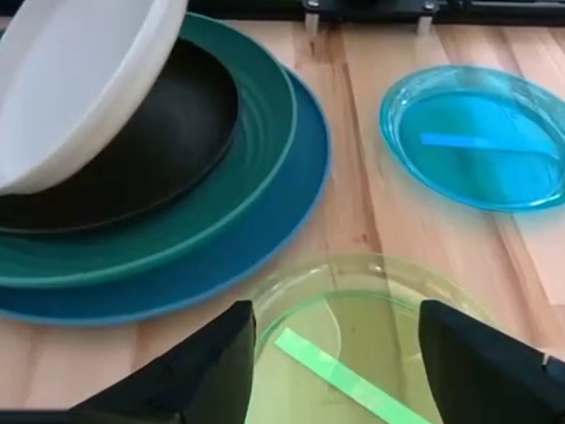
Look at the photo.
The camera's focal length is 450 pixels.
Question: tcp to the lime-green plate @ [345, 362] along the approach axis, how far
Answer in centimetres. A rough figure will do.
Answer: 10

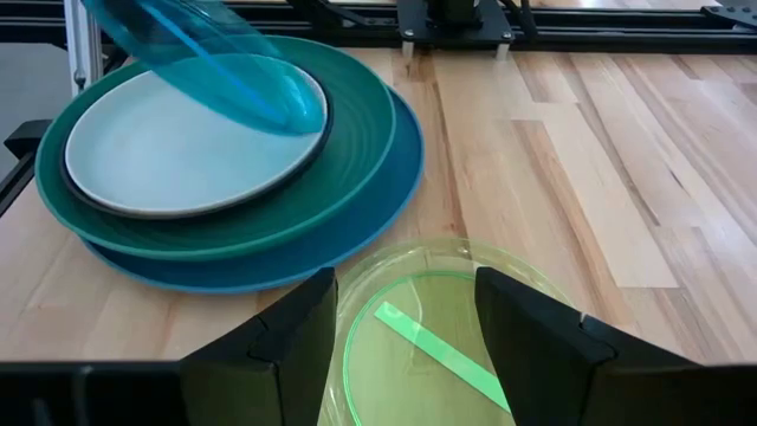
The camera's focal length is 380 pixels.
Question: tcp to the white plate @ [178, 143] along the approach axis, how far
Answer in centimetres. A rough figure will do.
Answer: 20

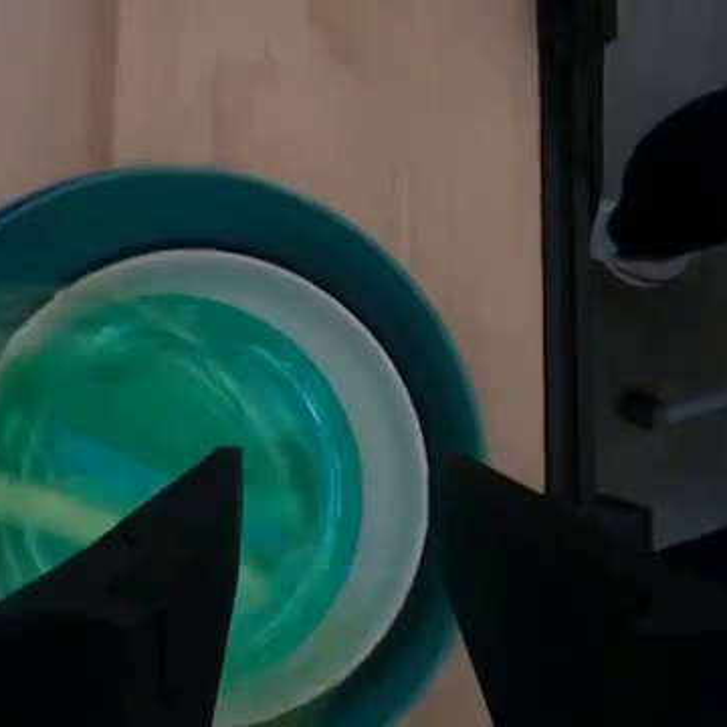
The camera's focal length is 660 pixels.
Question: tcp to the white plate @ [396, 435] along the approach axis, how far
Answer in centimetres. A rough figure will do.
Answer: 13

